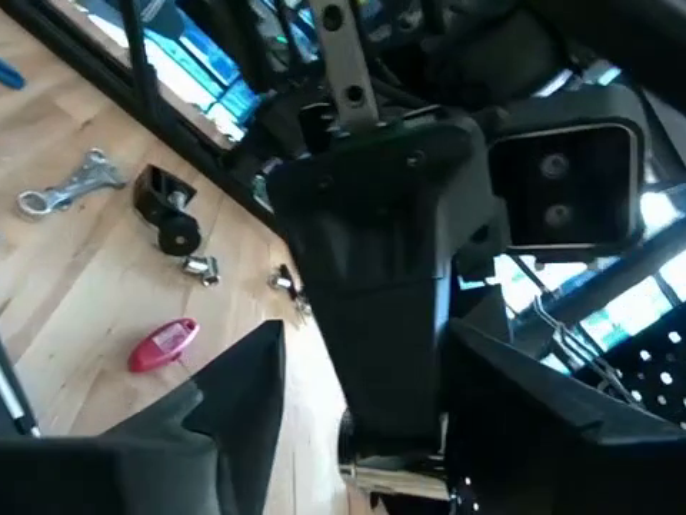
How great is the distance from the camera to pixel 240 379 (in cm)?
7.3

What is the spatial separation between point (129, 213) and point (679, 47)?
0.420 metres

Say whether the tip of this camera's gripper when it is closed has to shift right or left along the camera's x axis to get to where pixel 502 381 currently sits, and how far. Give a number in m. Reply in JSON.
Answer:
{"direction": "right", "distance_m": 0.020}

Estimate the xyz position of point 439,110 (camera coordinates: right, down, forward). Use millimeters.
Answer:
(27, -41, 131)

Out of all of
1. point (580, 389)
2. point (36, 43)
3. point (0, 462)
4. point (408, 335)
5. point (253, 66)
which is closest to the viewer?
point (0, 462)

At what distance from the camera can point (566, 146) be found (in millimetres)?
151

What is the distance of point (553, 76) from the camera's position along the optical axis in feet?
0.644

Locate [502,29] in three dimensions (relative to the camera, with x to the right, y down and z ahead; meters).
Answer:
(0.063, -0.091, 0.188)

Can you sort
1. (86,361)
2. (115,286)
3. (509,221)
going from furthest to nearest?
1. (115,286)
2. (86,361)
3. (509,221)

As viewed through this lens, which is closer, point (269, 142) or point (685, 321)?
point (685, 321)

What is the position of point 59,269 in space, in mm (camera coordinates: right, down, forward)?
(-206, 9, 325)

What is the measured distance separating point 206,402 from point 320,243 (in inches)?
2.26

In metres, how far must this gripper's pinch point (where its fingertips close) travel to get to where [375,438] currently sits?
0.024

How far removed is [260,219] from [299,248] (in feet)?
1.787

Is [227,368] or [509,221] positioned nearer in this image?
[227,368]

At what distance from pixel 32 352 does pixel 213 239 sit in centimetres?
26.7

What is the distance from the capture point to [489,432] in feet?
0.264

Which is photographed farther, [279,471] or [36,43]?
[36,43]

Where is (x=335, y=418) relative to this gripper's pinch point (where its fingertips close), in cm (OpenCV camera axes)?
(-1.4, 14.5, 36.4)

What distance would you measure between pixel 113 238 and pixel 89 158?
9.8 cm

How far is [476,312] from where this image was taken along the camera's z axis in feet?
0.464

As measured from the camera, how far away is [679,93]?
5.44 inches

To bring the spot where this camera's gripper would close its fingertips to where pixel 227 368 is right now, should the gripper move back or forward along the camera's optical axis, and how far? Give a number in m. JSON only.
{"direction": "back", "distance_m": 0.032}

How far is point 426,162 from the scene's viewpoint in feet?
0.385

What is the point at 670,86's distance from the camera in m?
0.138

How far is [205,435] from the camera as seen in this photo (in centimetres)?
5.7

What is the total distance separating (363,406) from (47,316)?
11.16 inches
